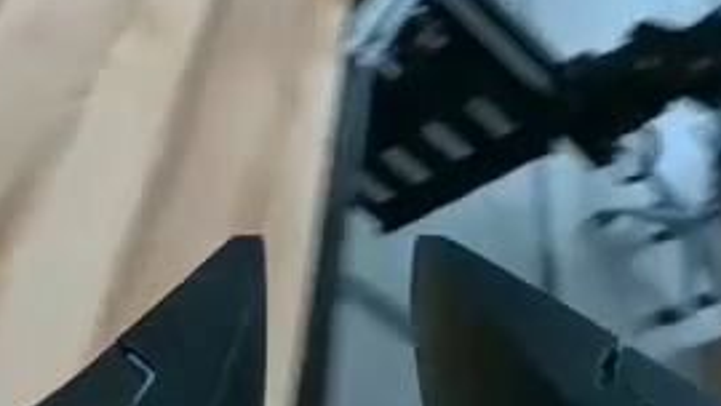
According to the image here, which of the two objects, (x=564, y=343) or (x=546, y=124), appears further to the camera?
(x=546, y=124)

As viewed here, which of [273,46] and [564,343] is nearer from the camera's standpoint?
[564,343]

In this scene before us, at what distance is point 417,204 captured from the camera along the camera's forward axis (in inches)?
29.61

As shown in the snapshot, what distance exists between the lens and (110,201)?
0.341 meters

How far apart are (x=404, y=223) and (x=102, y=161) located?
44.7 centimetres

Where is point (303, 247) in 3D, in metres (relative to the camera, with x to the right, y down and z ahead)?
(-0.028, 0.021, 0.417)

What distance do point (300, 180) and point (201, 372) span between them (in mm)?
369

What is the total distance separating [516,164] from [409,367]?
1162 millimetres

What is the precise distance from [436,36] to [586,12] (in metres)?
2.781

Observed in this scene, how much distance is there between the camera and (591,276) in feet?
8.758

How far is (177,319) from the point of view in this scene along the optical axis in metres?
0.080

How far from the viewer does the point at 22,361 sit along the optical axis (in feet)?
0.931

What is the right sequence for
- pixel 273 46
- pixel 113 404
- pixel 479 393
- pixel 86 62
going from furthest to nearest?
pixel 273 46
pixel 86 62
pixel 479 393
pixel 113 404

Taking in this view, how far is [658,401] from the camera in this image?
0.068 meters

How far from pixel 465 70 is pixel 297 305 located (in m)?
0.317

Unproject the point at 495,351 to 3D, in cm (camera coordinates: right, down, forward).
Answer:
(1.2, 1.3, 8.0)

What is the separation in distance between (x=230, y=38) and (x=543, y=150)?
338 millimetres

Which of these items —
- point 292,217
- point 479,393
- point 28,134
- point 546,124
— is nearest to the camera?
point 479,393

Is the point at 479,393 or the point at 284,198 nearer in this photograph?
the point at 479,393

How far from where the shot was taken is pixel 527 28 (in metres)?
0.707

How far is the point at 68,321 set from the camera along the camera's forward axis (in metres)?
0.303

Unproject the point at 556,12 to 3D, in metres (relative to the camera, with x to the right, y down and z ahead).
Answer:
(0.679, -0.670, 3.056)

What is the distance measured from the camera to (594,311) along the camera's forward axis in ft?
8.477
